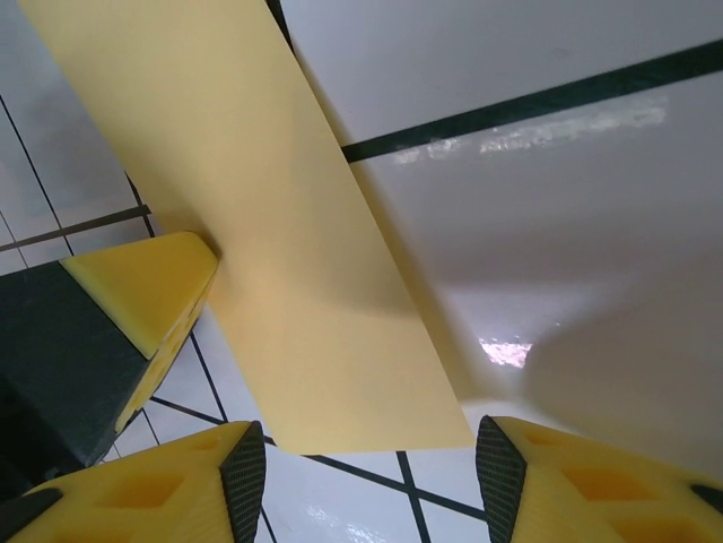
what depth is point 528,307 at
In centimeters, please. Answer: about 9.0 cm
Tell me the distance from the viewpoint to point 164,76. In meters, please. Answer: about 0.133 m
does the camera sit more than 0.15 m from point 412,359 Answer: no
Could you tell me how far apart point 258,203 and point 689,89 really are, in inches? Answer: about 4.0 in
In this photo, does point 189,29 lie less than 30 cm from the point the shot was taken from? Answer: yes
